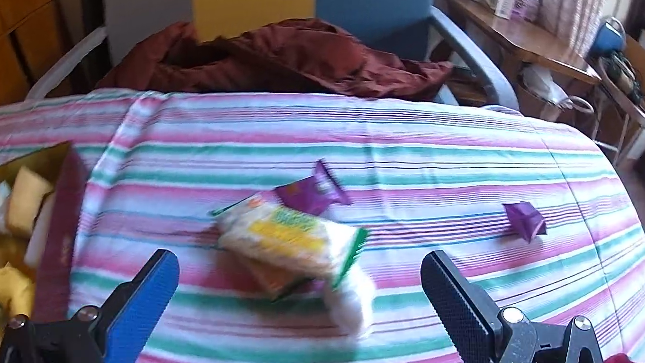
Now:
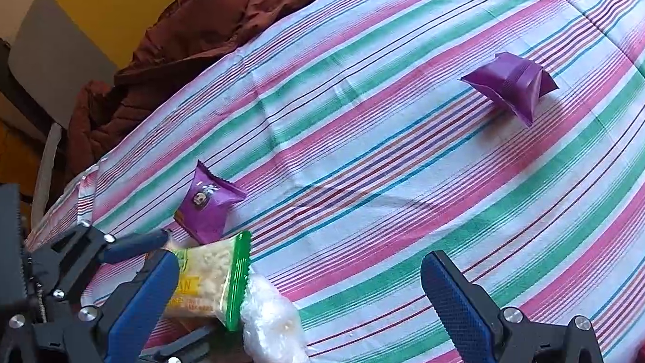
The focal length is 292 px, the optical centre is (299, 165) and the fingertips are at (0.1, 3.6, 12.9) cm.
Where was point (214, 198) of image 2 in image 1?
[328, 193]
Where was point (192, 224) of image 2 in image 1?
[306, 202]
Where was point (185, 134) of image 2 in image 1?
[294, 131]
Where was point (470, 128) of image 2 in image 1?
[494, 233]
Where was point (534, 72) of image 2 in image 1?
[540, 219]
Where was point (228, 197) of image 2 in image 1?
[340, 198]
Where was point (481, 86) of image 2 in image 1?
[511, 213]
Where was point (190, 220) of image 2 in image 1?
[306, 198]
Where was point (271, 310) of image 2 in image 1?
[363, 287]
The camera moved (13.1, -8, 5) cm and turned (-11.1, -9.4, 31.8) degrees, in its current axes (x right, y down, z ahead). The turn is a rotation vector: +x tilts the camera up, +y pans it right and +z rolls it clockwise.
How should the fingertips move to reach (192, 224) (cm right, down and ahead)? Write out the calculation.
In image 1: (306, 202)
Lens distortion: small
Corrected for the turn = (306, 202) rotated by (11.1, 9.4, -31.8) degrees = (356, 126)
Parallax in x = 356 - 192 = 164 px
Pixels from centre = 356 - 299 = 57 px
Depth = (focal length * move right - pixels from centre * move ahead) / parallax = (292 * 13.1 - 57 * 5) / 164 = (3825.2 - 285) / 164 = 3540.2 / 164 = 21.6 cm
Right of the camera ≈ -8.4 cm
Down from the camera ≈ 4.7 cm
Offset = (right, down, depth) - fingertips = (-8.4, 4.7, 21.6) - (0.1, 3.6, 12.9) = (-8.5, 1.1, 8.7) cm
Between the fingers? no
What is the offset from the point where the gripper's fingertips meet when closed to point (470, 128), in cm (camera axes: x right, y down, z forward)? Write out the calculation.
In image 1: (494, 233)
Lens distortion: too large to triangulate
Depth ≈ 17.0 cm
Right of the camera ≈ 11.4 cm
Down from the camera ≈ -2.5 cm
Offset = (right, down, depth) - fingertips = (11.4, -2.5, 17.0) - (0.1, 3.6, 12.9) = (11.3, -6.1, 4.1) cm
Between the fingers? no
